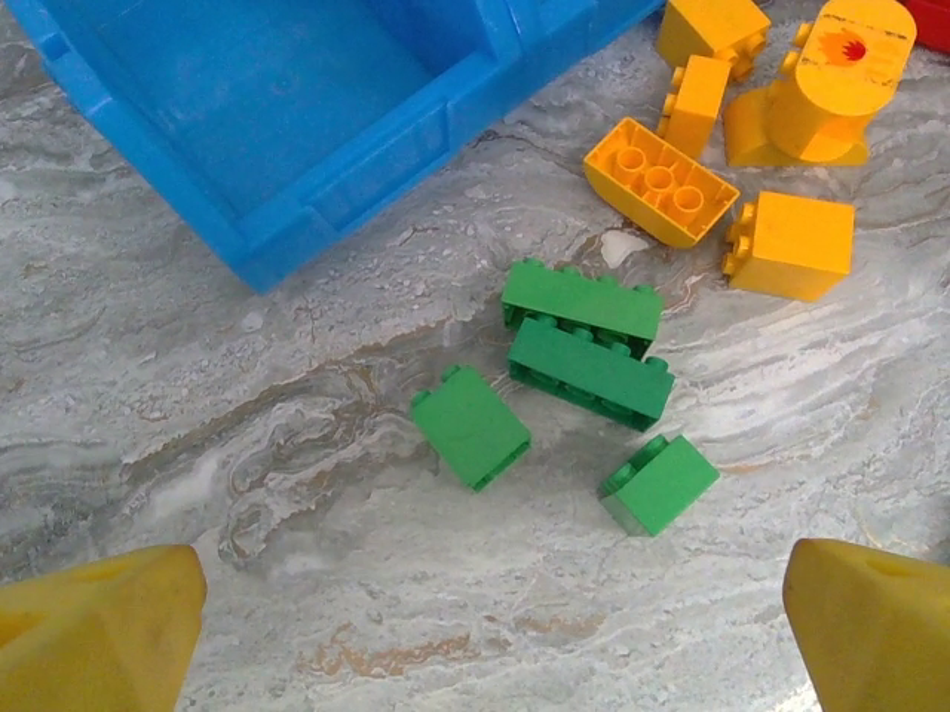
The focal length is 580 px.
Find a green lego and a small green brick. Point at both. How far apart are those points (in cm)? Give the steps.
Green lego: at (477, 433), depth ≈ 22.4 cm
Small green brick: at (618, 312), depth ≈ 23.3 cm
Difference in the image plane ≈ 7.4 cm
Depth difference = 23.3 - 22.4 = 0.9 cm
Straight-line distance = sqrt(difference in the image plane^2 + depth difference^2) = sqrt(7.4^2 + 0.9^2) = 7.5 cm
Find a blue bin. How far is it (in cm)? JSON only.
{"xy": [278, 119], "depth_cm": 31.1}
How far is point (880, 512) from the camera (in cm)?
23.3
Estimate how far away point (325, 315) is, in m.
0.278
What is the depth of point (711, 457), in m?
0.245
